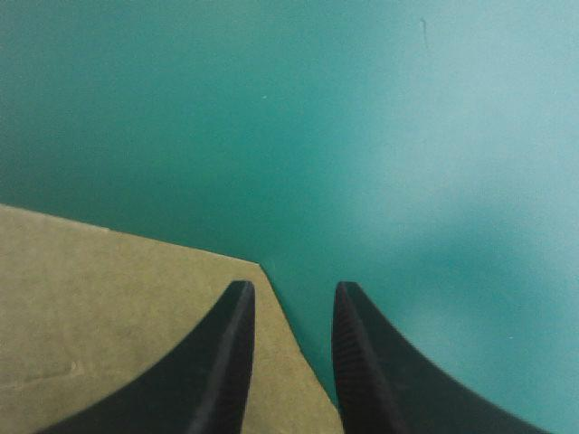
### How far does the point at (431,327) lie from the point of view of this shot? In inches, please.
8.7 inches.

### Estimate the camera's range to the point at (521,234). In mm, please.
206 millimeters.

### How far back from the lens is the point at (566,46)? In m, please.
0.201 meters.

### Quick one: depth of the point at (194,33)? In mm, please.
286 millimeters.

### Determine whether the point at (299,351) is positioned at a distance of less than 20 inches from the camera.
Yes.

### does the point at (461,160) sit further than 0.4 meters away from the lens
No.

